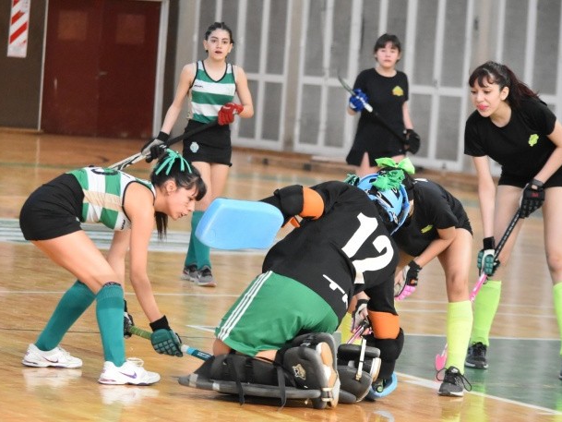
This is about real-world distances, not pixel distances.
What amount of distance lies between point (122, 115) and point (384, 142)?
29.7 meters

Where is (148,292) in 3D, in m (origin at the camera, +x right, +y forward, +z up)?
(-0.58, 11.13, -0.36)

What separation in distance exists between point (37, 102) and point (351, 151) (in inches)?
1106

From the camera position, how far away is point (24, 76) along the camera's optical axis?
4977 centimetres

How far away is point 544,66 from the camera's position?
42.8 m

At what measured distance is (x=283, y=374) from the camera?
10473 millimetres

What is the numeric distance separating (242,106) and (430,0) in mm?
26801

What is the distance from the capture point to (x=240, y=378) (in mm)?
10648

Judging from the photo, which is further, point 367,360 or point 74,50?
point 74,50

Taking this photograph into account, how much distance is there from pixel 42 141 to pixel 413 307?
92.5 feet

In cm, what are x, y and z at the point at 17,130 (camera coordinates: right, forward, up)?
(-507, 4907, 155)

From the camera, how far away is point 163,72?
51.9 meters

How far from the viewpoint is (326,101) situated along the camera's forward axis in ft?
158

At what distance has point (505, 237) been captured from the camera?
14.0 metres

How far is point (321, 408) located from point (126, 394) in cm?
83

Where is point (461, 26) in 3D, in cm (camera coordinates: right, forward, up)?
(314, 4420, 321)

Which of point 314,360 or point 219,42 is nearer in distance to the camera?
point 314,360

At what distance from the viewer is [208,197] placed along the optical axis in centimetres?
1814

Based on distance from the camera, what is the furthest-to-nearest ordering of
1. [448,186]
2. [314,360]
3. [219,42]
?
[448,186] → [219,42] → [314,360]

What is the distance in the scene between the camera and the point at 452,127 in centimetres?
4420

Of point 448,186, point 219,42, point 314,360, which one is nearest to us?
point 314,360

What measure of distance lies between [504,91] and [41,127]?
1477 inches

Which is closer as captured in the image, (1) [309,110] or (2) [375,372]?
(2) [375,372]
